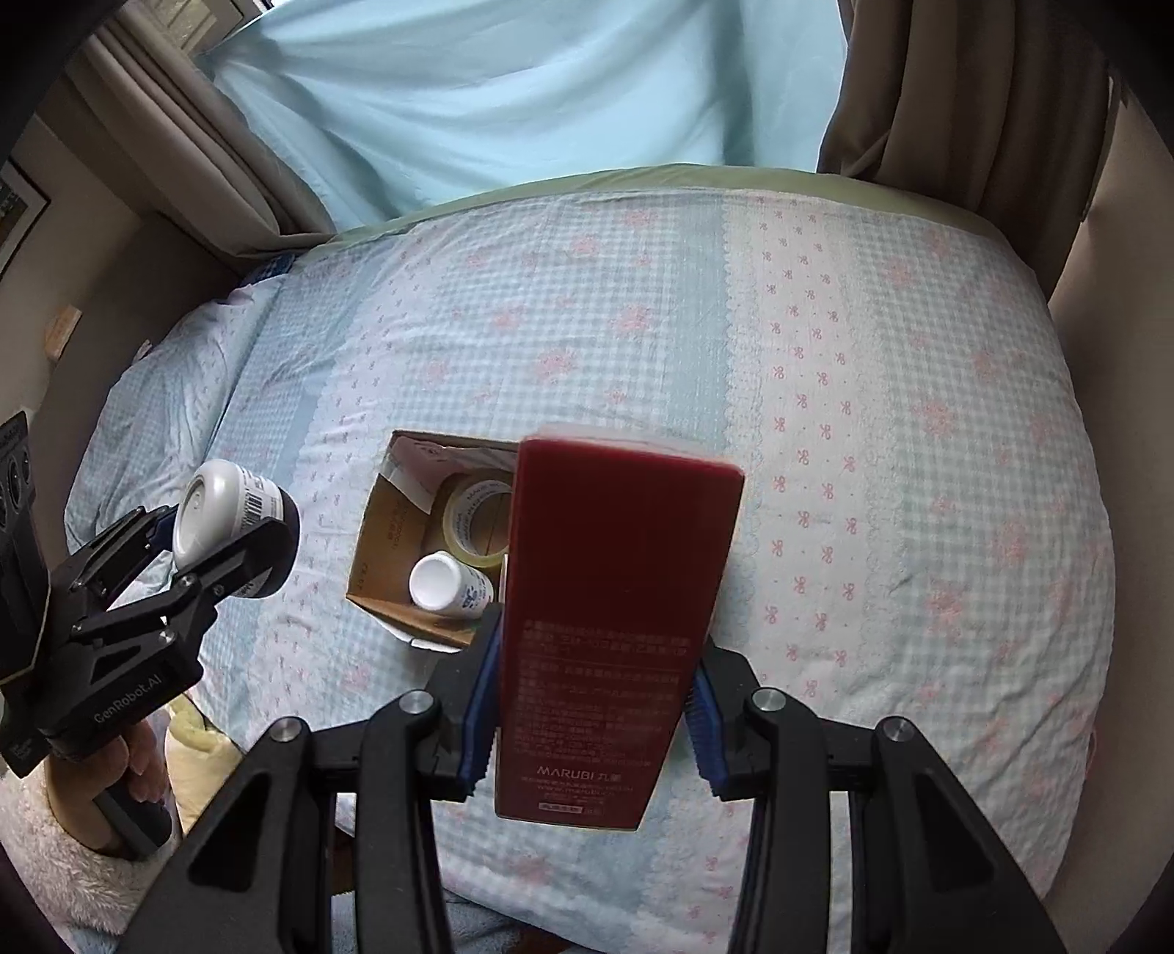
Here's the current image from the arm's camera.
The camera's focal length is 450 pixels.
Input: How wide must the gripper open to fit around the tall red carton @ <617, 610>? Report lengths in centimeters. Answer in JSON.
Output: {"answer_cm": 3.8}
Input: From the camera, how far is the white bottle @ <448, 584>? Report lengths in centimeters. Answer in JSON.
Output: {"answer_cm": 34.4}
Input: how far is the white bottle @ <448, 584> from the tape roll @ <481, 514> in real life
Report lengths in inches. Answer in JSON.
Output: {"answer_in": 5.4}
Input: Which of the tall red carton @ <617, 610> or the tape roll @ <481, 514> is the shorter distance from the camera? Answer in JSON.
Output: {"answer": "tall red carton"}
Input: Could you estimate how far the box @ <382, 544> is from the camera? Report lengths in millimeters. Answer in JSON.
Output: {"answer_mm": 416}
